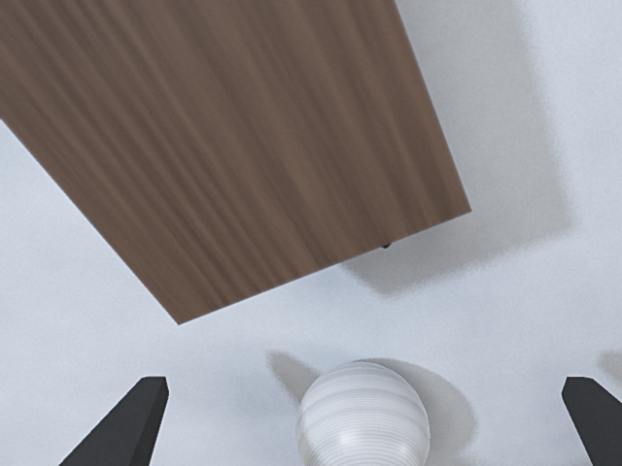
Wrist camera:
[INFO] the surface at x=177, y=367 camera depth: 0.165 metres.
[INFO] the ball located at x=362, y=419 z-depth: 0.133 metres.
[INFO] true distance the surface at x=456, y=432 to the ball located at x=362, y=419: 0.068 metres.
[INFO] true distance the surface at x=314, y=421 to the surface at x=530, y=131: 0.094 metres.
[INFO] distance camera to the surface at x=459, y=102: 0.116 metres.
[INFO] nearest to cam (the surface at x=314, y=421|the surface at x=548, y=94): The surface at x=548, y=94.
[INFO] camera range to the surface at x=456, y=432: 0.183 metres.
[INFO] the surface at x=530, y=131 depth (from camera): 0.120 metres.
